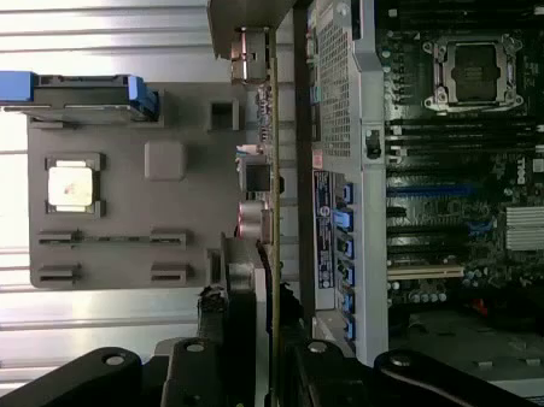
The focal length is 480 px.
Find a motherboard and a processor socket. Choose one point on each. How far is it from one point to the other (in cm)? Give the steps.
Motherboard: at (498, 88), depth ≈ 35.1 cm
Processor socket: at (474, 66), depth ≈ 35.0 cm
Offset in the image plane ≈ 2.4 cm
Depth offset = 35.1 - 35.0 = 0.1 cm
Straight-line distance = √(offset in the image plane² + depth offset²) = √(2.4² + 0.1²) = 2.4 cm
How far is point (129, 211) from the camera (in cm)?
36.5
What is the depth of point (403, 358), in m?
0.10
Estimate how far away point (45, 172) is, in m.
0.35
